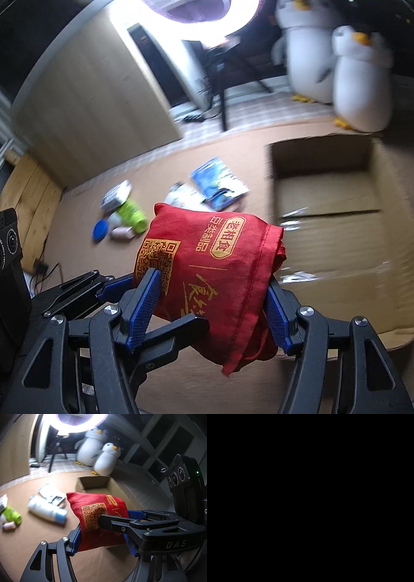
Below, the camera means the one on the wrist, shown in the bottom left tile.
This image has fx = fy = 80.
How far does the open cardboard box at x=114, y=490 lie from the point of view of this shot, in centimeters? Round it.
37 centimeters
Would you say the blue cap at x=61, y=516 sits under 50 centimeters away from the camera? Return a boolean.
true
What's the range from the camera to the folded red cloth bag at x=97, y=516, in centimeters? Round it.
11 centimeters
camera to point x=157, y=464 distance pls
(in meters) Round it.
1.18 meters
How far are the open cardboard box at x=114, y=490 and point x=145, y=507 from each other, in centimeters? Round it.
27 centimeters
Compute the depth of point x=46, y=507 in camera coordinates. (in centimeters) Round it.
19 centimeters
